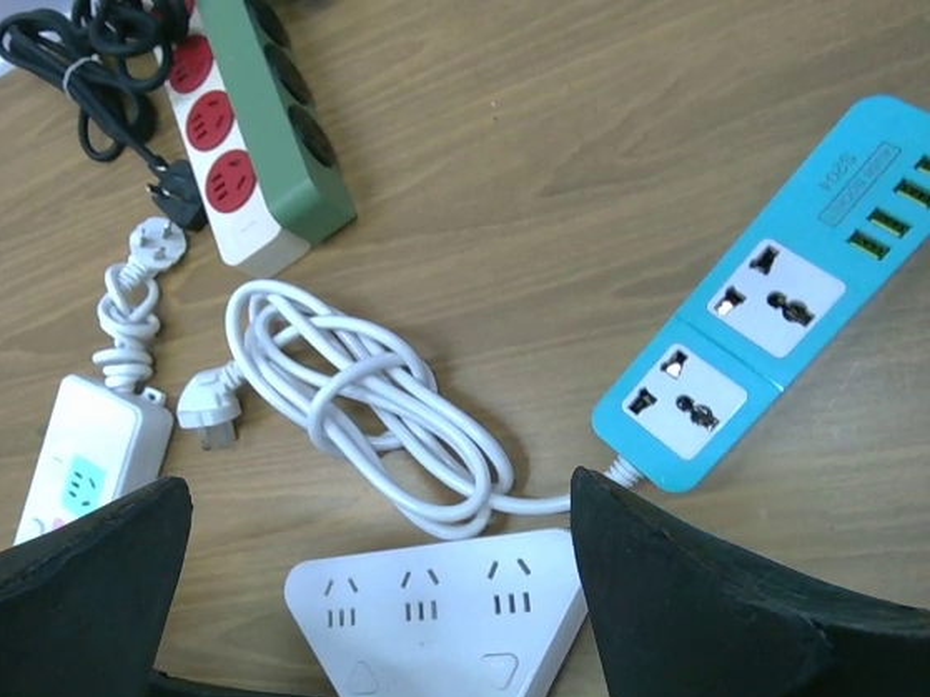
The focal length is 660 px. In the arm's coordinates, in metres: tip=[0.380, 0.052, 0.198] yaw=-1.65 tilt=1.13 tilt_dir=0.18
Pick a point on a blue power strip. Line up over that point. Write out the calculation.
Blue power strip: pixel (781, 318)
Spot straight below the gripper: (569, 506)
Error right in the image ≈ 0.089 m
Error up in the image ≈ 0.064 m
Image right, in the arm's axes = (cos(yaw), sin(yaw)) = (cos(-1.65), sin(-1.65)) = (-0.079, -0.997)
Image up, in the arm's axes = (-sin(yaw), cos(yaw)) = (0.997, -0.079)
Move = error right × image right + error up × image up = 0.089 × (-0.079, -0.997) + 0.064 × (0.997, -0.079) = (0.057, -0.094) m
New position = tip + move = (0.380, 0.052) + (0.057, -0.094) = (0.437, -0.042) m
Length of the move = √(0.057² + (-0.094)²) = 0.110 m
Lined up before moving (within 0.02 m)? 0.110 ≥ 0.02, so no
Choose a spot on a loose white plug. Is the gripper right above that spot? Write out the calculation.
Loose white plug: pixel (212, 408)
Spot straight below the gripper: (569, 506)
Error right in the image ≈ -0.186 m
Error up in the image ≈ 0.056 m
Image right, in the arm's axes = (cos(yaw), sin(yaw)) = (cos(-1.65), sin(-1.65)) = (-0.079, -0.997)
Image up, in the arm's axes = (-sin(yaw), cos(yaw)) = (0.997, -0.079)
Move = error right × image right + error up × image up = -0.186 × (-0.079, -0.997) + 0.056 × (0.997, -0.079) = (0.071, 0.181) m
New position = tip + move = (0.380, 0.052) + (0.071, 0.181) = (0.451, 0.233) m
Length of the move = √(0.071² + 0.181²) = 0.194 m
Lined up (within 0.02 m)? 0.194 ≥ 0.02, so no
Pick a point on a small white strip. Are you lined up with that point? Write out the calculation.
Small white strip: pixel (84, 468)
Spot straight below the gripper: (569, 506)
Error right in the image ≈ -0.285 m
Error up in the image ≈ 0.028 m
Image right, in the arm's axes = (cos(yaw), sin(yaw)) = (cos(-1.65), sin(-1.65)) = (-0.079, -0.997)
Image up, in the arm's axes = (-sin(yaw), cos(yaw)) = (0.997, -0.079)
Move = error right × image right + error up × image up = -0.285 × (-0.079, -0.997) + 0.028 × (0.997, -0.079) = (0.050, 0.282) m
New position = tip + move = (0.380, 0.052) + (0.050, 0.282) = (0.430, 0.334) m
Length of the move = √(0.050² + 0.282²) = 0.286 m
Lined up (within 0.02 m)? 0.286 ≥ 0.02, so no
